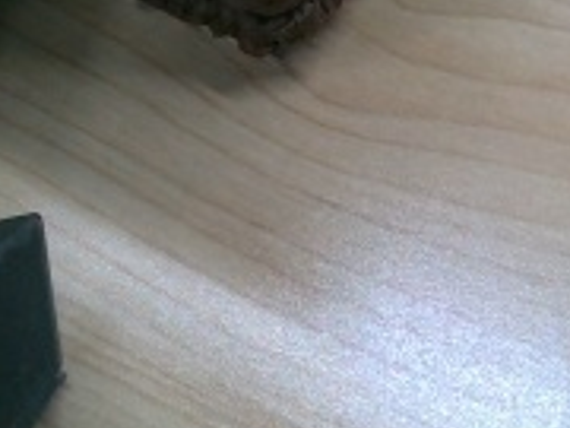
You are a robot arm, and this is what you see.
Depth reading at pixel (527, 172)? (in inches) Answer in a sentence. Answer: It's roughly 4.2 in from the lens.
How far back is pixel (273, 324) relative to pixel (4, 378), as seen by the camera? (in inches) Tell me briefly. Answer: by 1.0 in
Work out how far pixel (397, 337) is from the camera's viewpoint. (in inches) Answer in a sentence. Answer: Its depth is about 3.8 in.
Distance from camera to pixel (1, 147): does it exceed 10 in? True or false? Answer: False
